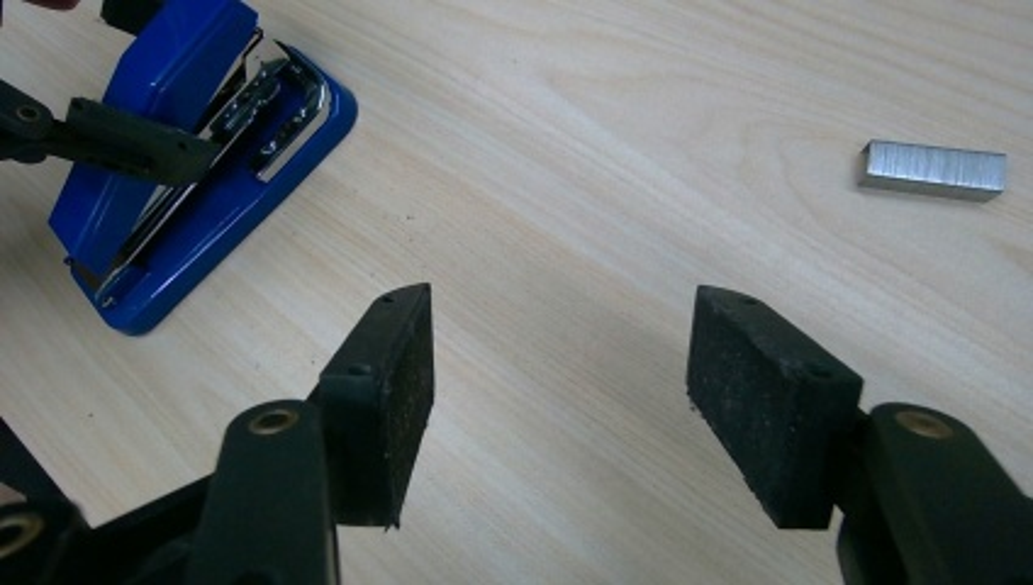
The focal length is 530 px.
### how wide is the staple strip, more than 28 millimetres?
No.

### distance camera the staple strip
~159 millimetres.

